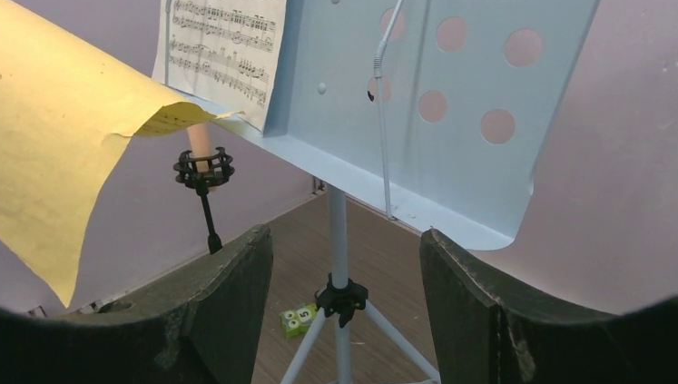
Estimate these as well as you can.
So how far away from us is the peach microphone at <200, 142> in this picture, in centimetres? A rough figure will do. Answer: 72 cm
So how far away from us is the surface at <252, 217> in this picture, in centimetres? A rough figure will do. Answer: 109 cm
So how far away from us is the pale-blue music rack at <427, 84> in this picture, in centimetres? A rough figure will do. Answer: 24 cm
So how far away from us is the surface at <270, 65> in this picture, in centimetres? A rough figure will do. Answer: 32 cm
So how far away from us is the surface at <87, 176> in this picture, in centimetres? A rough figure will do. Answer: 19 cm
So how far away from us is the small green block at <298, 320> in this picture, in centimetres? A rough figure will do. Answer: 72 cm
